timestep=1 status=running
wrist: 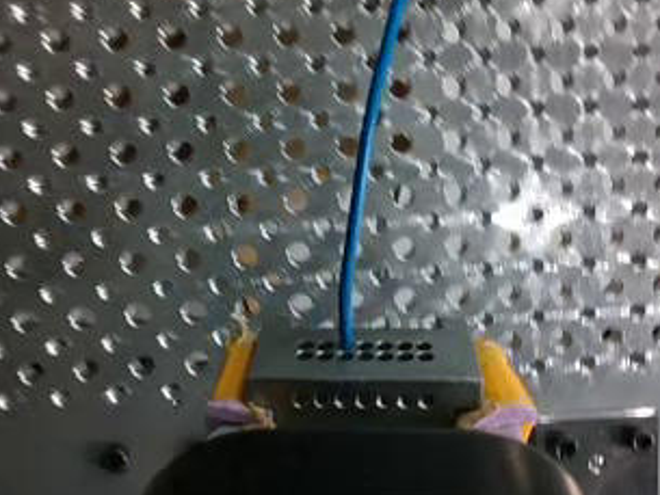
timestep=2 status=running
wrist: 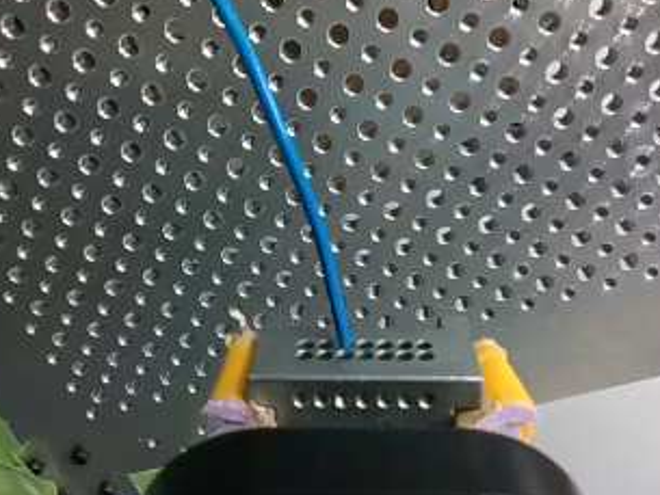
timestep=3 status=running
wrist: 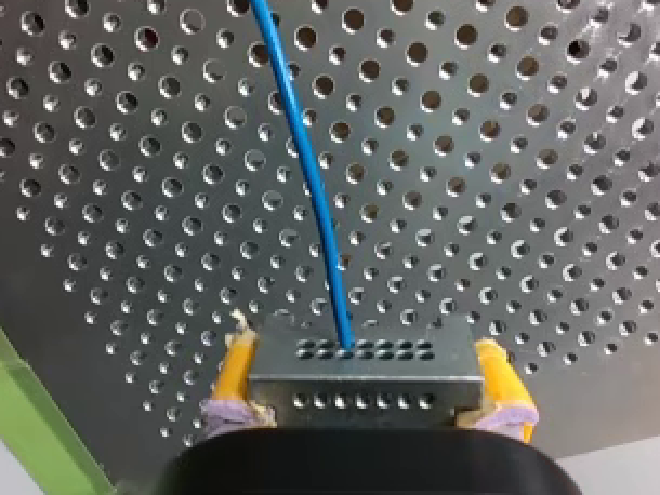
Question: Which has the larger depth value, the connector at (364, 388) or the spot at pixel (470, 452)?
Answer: the connector at (364, 388)

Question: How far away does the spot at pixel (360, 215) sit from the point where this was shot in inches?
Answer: Its depth is about 11.7 inches.

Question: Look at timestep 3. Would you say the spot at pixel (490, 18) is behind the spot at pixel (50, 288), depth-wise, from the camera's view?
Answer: No

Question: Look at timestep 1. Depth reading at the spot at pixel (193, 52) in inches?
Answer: The depth is 9.3 inches.

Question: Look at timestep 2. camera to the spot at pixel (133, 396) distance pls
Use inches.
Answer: The depth is 14.0 inches.

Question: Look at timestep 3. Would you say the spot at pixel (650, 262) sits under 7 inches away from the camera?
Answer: No

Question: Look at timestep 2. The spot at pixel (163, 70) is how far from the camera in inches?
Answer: Roughly 10.6 inches.

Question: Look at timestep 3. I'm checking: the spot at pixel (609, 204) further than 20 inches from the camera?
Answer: No

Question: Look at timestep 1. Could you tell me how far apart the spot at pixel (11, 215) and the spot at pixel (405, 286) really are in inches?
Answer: Roughly 5.7 inches in a straight line.

